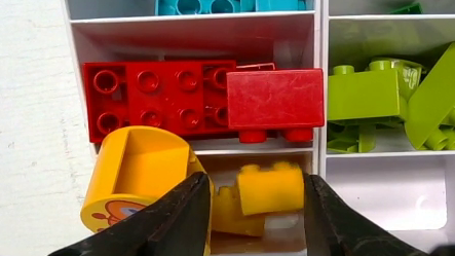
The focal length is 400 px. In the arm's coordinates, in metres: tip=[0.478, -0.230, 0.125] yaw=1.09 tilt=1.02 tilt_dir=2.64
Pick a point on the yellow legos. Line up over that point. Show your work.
Yellow legos: at (269, 187)
Where the gripper would land: (256, 184)
Gap right in the picture ≈ 0.006 m
Gap up in the picture ≈ -0.001 m
Picture right, in the arm's axes = (cos(yaw), sin(yaw)) = (cos(1.09), sin(1.09)) = (0.462, 0.887)
Picture up, in the arm's axes = (-sin(yaw), cos(yaw)) = (-0.887, 0.462)
Move = gap right * picture right + gap up * picture up = 0.006 * (0.462, 0.887) + (-0.001) * (-0.887, 0.462) = (0.004, 0.005) m
Goal = tip + move = (0.478, -0.230) + (0.004, 0.005) = (0.482, -0.225) m
Distance to move = sqrt(0.004^2 + 0.005^2) = 0.006 m
Lined up before moving (within 0.02 m)? 0.006 < 0.02, so yes
